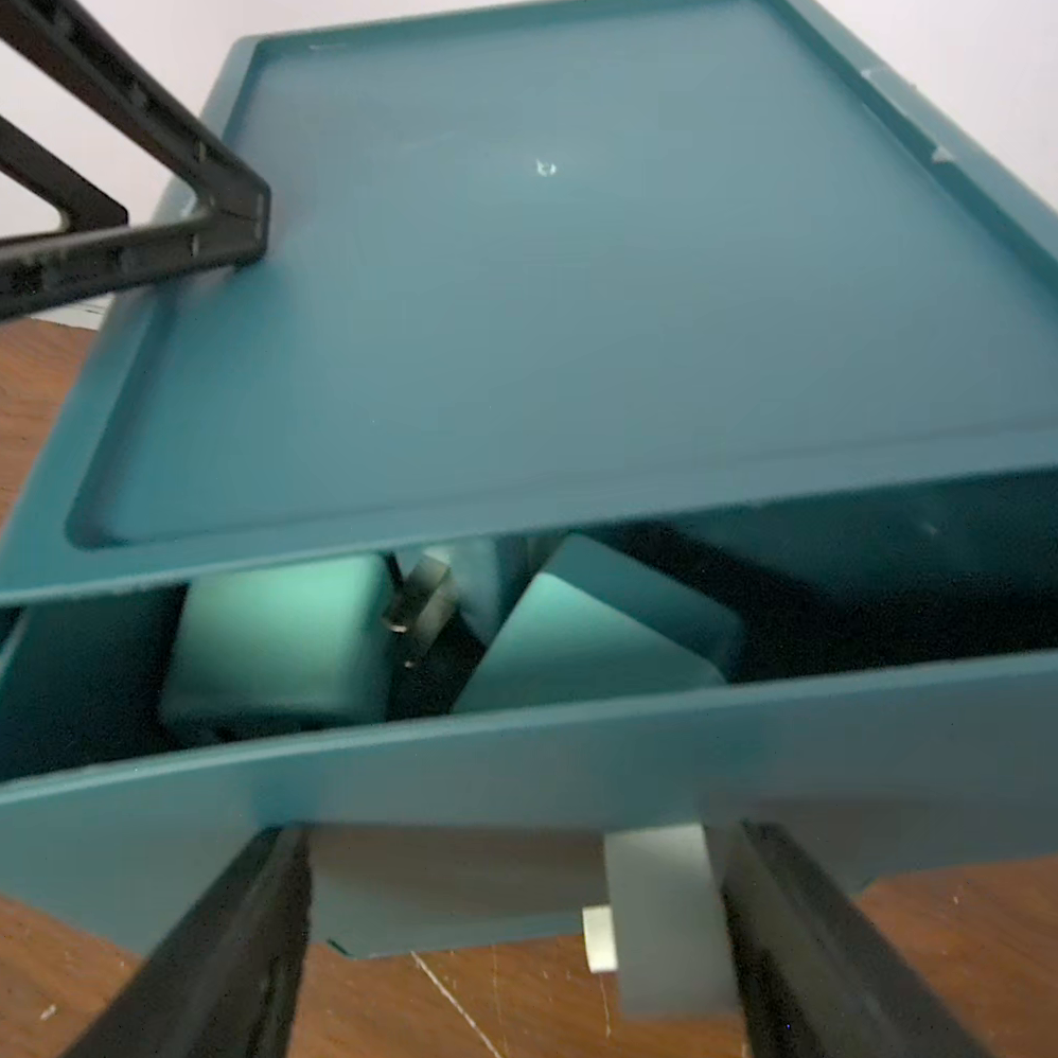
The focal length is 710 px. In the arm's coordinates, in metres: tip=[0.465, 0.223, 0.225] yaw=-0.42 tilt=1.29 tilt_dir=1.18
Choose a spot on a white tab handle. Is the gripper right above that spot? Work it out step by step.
White tab handle: pixel (659, 915)
Spot straight below the gripper: (484, 870)
Offset right in the picture ≈ 0.023 m
Offset up in the picture ≈ -0.004 m
Picture right, in the arm's axes = (cos(yaw), sin(yaw)) = (cos(-0.42), sin(-0.42)) = (0.913, -0.408)
Picture up, in the arm's axes = (-sin(yaw), cos(yaw)) = (0.408, 0.913)
Move = offset right × picture right + offset up × picture up = 0.023 × (0.913, -0.408) + (-0.004) × (0.408, 0.913) = (0.019, -0.013) m
Target = tip + move = (0.465, 0.223) + (0.019, -0.013) = (0.484, 0.210) m
Length of the move = √(0.019² + (-0.013)²) = 0.023 m
Lined up (within 0.02 m)? 0.023 ≥ 0.02, so no
